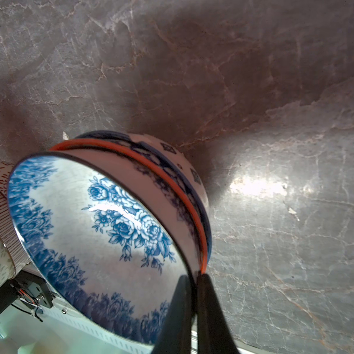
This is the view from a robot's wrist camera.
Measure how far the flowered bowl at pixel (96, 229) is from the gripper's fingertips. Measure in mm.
Something like 94 mm.
